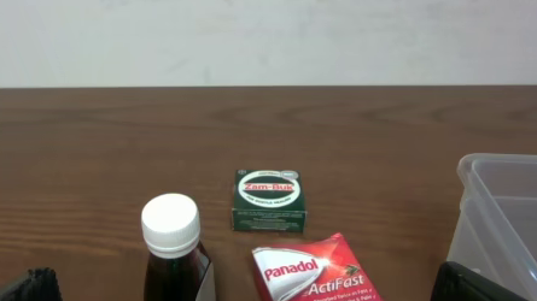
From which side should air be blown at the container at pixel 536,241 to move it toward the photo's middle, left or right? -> right
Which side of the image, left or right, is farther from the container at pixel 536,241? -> left
